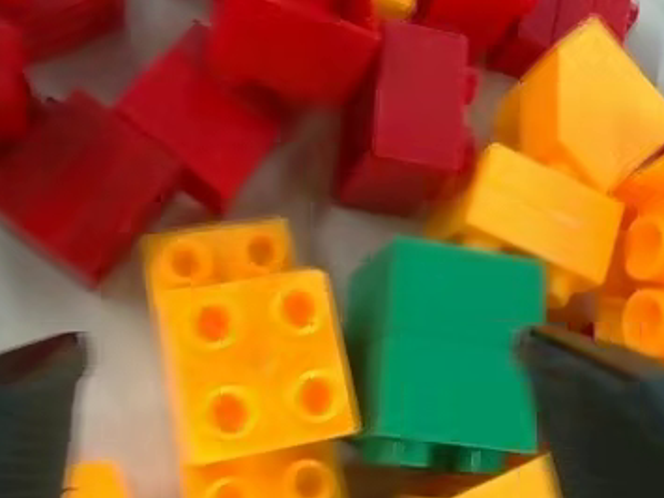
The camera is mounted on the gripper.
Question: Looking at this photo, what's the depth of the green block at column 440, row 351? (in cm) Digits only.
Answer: 13.5

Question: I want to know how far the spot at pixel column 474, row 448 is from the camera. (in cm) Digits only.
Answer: 13.5

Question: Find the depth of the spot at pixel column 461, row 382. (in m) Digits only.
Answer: 0.134

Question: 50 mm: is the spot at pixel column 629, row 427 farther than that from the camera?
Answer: yes

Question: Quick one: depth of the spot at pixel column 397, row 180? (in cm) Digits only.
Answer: 15.6

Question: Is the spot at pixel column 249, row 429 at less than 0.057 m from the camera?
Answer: no

